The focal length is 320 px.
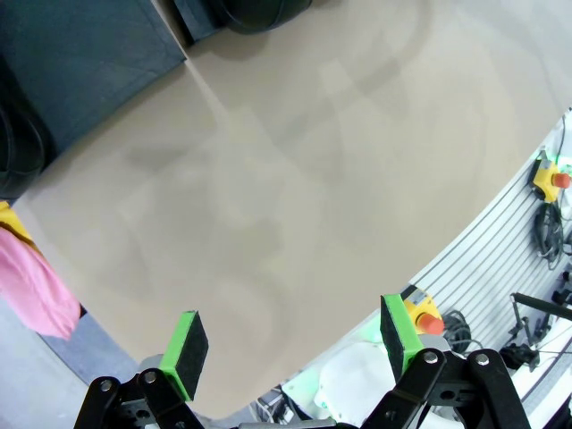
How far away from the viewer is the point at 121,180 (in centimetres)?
30.3

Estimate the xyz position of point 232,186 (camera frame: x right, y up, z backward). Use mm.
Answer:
(-58, 35, -334)

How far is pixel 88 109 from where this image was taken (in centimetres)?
22.5

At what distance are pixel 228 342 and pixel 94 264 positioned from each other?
180 mm

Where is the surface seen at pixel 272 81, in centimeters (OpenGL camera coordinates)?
(-1.8, 14.7, -32.5)

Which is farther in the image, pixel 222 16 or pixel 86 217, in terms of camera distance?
pixel 86 217

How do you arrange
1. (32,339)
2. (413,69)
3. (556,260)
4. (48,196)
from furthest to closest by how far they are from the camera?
(32,339)
(556,260)
(413,69)
(48,196)

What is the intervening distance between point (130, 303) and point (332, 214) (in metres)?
0.251

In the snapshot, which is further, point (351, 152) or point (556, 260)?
point (556, 260)

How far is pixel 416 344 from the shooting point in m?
0.100

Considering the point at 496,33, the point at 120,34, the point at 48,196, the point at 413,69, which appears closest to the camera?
the point at 120,34

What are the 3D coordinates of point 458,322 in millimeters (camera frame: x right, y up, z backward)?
(373, -225, -618)

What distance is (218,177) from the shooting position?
329mm

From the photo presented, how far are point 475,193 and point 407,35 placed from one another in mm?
242

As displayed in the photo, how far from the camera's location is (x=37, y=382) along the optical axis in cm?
112.5

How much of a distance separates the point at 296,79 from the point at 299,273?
21.8 cm

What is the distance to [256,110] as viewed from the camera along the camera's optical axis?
32.7 cm

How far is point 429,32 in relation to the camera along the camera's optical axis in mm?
361

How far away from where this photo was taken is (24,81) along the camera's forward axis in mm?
191

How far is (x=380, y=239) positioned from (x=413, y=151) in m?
0.119

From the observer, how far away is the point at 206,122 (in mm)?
316

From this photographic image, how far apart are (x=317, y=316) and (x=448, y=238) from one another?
213 mm

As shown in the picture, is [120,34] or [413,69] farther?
[413,69]
